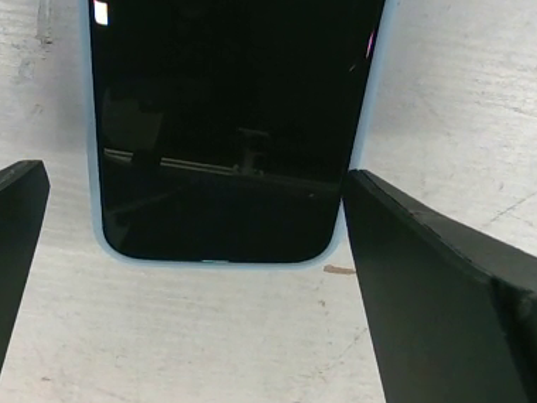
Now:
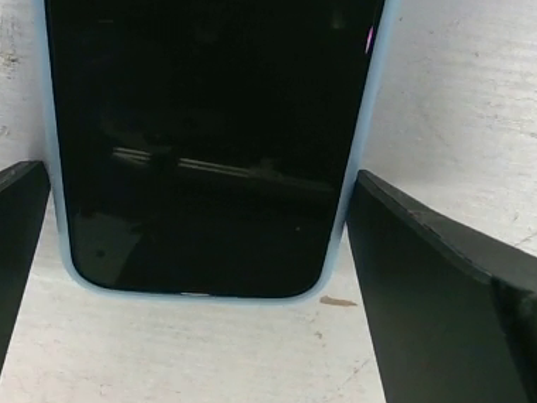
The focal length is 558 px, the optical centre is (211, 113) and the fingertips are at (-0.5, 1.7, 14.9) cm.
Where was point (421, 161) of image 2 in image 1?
[418, 136]
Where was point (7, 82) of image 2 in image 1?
[42, 63]
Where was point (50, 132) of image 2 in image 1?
[83, 107]
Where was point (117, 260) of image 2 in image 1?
[143, 230]
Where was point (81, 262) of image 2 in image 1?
[109, 232]
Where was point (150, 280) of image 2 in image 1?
[173, 248]
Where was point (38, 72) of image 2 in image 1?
[76, 53]
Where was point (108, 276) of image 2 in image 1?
[134, 246]
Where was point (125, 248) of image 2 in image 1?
[149, 217]
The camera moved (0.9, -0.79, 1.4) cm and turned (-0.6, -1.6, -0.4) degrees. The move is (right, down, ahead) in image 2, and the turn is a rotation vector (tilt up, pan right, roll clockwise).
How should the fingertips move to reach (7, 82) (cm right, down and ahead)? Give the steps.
In image 1: (42, 63)
Lens distortion: small
Without the rotation = (42, 63) rotated by (0.6, 1.6, 0.4) degrees = (59, 56)
Parallax in x = 59 - 7 = 52 px
Pixels from centre = 59 - 211 = -152 px
Depth = (focal length × move right - pixels from centre × move ahead) / parallax = (558 × 0.9 - (-152) × 1.4) / 52 = (502.2 - (-212.8)) / 52 = 715 / 52 = 13.8 cm
Right of the camera = (x - centre x) × depth / focal length = (7 - 211) × 13.8 / 558 = -5.0 cm
Down from the camera = (y - centre y) × depth / focal length = (82 - 113) × 13.8 / 558 = -0.8 cm
From the fingertips = (right, down, depth) - fingertips = (-5.0, -0.8, 13.8) - (-0.5, 1.7, 14.9) = (-4.5, -2.5, -1.1) cm
Would the fingertips close on that exact spot? no
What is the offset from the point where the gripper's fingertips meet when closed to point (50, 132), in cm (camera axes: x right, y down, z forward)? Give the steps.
In image 1: (83, 107)
Lens distortion: small
Without the rotation = (83, 107) rotated by (0.6, 1.6, 0.4) degrees = (99, 100)
Parallax in x = 99 - 50 = 49 px
Pixels from centre = 99 - 211 = -112 px
Depth = (focal length × move right - pixels from centre × move ahead) / parallax = (558 × 0.9 - (-112) × 1.4) / 49 = (502.2 - (-156.8)) / 49 = 659 / 49 = 13.4 cm
Right of the camera = (x - centre x) × depth / focal length = (50 - 211) × 13.4 / 558 = -3.9 cm
Down from the camera = (y - centre y) × depth / focal length = (132 - 113) × 13.4 / 558 = 0.5 cm
From the fingertips = (right, down, depth) - fingertips = (-3.9, 0.5, 13.4) - (-0.5, 1.7, 14.9) = (-3.4, -1.2, -1.5) cm
Would the fingertips close on that exact spot? no
